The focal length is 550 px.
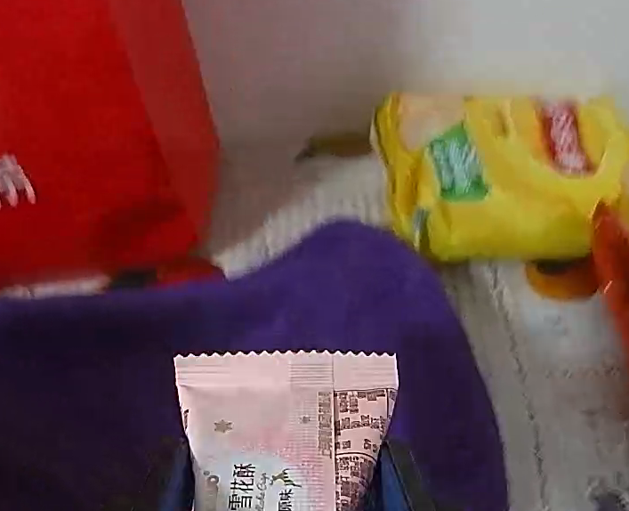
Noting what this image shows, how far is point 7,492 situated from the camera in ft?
0.690

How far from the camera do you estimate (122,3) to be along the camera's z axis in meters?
0.184

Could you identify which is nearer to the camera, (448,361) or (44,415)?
(448,361)

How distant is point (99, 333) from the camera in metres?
0.246

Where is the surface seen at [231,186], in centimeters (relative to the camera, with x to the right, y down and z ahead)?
(-5.2, -4.4, 34.2)

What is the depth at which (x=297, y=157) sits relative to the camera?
357mm

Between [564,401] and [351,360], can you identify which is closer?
[351,360]

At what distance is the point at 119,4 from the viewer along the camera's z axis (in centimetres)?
18.2

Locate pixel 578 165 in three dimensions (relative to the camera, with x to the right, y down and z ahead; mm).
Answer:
(144, -52, 273)

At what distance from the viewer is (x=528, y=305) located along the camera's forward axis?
27.0 cm

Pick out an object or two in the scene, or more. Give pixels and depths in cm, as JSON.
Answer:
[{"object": "square pale-pink foil pastry packet", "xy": [293, 474], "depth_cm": 10.5}]

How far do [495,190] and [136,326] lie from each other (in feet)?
0.605

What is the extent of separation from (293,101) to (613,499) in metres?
0.288

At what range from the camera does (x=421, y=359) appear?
0.209 m

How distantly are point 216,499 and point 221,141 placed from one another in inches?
11.47

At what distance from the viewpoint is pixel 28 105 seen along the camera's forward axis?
19.7 cm

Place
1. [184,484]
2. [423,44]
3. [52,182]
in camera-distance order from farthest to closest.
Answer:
[423,44]
[52,182]
[184,484]

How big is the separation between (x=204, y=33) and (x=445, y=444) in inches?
10.11
